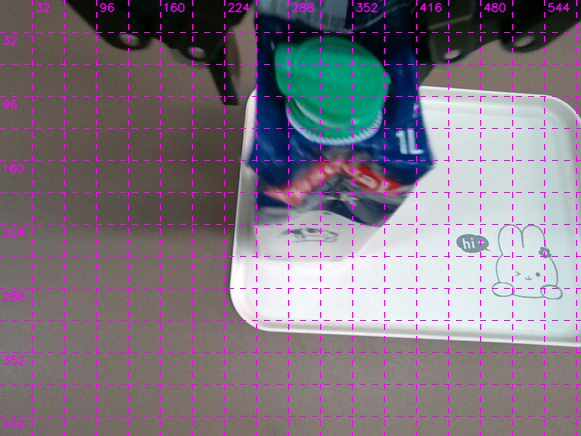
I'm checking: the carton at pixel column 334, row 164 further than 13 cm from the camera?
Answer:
No.
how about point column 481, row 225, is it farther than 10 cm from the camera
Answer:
Yes.
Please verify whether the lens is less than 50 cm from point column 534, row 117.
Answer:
Yes.
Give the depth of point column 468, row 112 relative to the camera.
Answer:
32.7 cm.
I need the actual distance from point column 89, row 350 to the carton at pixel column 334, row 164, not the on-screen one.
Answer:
26.9 cm.
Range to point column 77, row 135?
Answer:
30.9 cm.
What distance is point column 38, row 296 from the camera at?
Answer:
28.0 cm.
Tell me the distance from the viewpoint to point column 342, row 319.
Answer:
27.8 cm.
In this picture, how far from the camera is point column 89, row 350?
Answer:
27.3 cm.
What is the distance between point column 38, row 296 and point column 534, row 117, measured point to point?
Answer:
46.4 cm.
